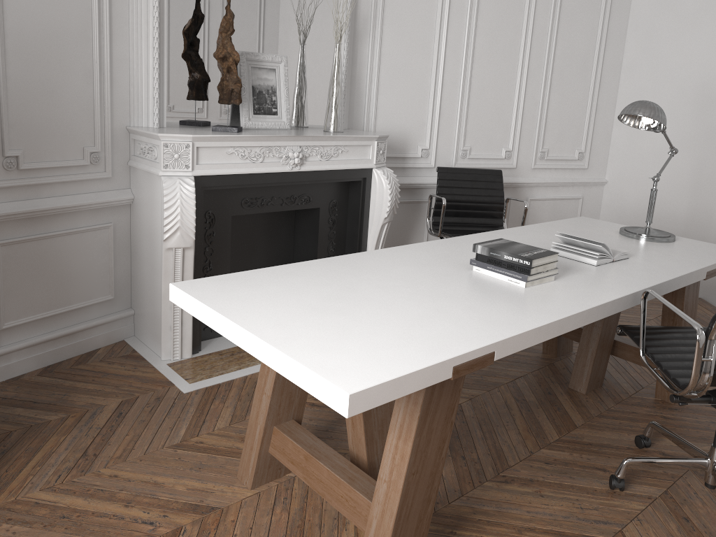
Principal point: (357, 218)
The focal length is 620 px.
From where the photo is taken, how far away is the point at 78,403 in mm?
2668

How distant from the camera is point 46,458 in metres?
2.28

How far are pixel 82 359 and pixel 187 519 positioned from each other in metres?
1.37

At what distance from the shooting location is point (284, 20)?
3626mm

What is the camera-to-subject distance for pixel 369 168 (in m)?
3.76

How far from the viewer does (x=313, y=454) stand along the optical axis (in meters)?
2.04

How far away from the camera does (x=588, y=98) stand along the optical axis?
198 inches

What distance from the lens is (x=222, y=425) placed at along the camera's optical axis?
258cm

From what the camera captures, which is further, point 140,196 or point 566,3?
point 566,3

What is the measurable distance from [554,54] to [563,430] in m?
3.07

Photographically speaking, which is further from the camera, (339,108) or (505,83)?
(505,83)

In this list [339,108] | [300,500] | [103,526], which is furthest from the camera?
[339,108]

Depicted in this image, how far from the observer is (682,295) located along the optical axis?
2.84 m

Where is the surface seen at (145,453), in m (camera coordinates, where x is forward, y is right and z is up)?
(2.35, -0.81, -0.89)

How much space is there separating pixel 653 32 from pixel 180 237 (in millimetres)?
4059

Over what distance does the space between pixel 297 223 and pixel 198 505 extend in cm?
208

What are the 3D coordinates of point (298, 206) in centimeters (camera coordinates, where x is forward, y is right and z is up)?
(364, -35, 7)

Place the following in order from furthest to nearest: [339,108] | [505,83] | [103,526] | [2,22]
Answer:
[505,83]
[339,108]
[2,22]
[103,526]

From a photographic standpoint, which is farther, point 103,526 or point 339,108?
point 339,108

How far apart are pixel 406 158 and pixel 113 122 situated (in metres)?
2.04

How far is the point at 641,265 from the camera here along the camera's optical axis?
2648 mm

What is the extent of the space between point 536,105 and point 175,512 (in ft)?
12.7

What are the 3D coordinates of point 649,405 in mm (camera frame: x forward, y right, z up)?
(2996, 1412, -909)
